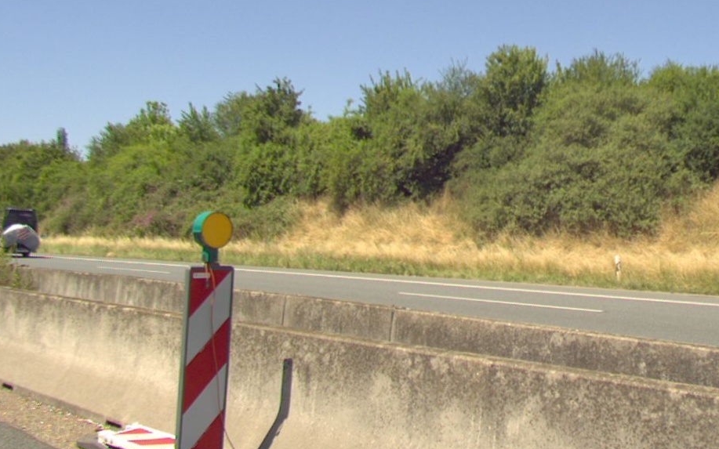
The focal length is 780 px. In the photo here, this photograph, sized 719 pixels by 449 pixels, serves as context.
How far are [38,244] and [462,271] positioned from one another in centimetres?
2433

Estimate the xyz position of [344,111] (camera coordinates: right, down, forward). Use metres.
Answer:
(-0.79, -6.78, 49.03)

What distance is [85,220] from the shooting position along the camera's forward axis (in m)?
64.2

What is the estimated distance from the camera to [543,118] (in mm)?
34589

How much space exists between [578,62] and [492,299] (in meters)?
20.5

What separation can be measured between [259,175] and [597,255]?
84.9 feet

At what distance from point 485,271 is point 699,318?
525 inches

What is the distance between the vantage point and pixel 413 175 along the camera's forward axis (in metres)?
40.3

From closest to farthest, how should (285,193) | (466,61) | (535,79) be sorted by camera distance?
(535,79) < (466,61) < (285,193)

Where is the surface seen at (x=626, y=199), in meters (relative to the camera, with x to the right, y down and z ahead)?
(9.90, -0.90, 27.83)

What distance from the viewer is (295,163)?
49.3 metres

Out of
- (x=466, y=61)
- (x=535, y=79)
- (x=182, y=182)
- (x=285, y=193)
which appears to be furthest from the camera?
(x=182, y=182)

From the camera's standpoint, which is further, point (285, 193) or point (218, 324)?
point (285, 193)

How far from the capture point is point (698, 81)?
30.3 meters

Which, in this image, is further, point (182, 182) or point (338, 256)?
point (182, 182)

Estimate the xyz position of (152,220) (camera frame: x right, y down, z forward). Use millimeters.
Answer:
(-13143, -278, 54062)

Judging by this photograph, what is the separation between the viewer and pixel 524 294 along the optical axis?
811 inches

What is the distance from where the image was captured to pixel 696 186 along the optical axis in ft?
90.4

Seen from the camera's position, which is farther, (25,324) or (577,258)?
(577,258)

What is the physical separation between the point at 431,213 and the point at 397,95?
9280 millimetres

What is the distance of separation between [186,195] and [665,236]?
36.3 meters

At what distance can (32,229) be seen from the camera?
42.5 metres

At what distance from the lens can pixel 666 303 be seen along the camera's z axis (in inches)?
701
